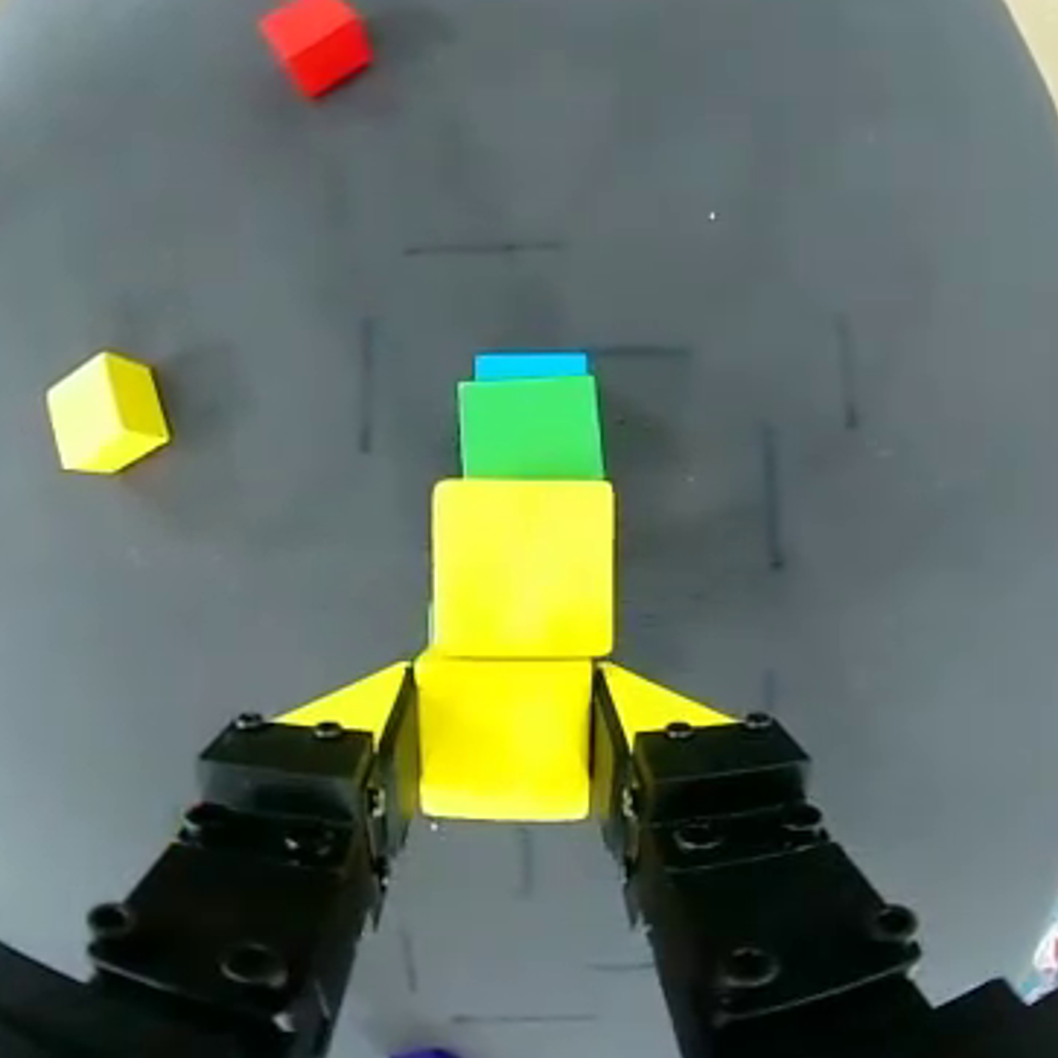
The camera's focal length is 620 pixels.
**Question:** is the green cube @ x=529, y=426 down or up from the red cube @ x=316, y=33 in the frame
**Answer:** down

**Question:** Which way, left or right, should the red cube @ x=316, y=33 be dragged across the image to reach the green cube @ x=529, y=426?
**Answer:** right

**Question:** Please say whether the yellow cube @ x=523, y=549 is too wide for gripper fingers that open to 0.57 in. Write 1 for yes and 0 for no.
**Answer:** 1

